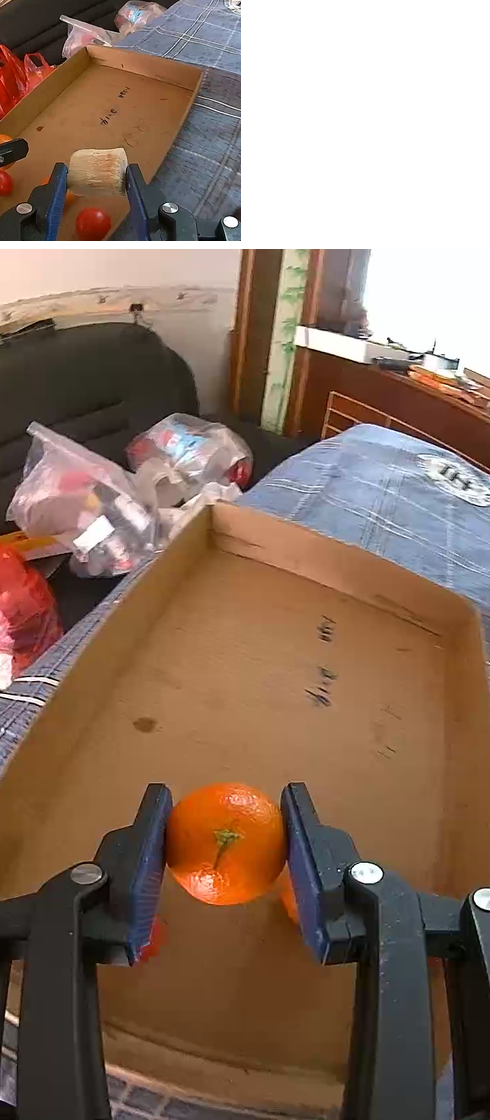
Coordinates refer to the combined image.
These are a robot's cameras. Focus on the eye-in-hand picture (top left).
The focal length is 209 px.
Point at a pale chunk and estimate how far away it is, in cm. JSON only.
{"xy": [98, 171], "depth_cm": 11.7}
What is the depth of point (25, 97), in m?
0.29
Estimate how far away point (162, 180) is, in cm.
19.7
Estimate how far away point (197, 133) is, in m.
0.22
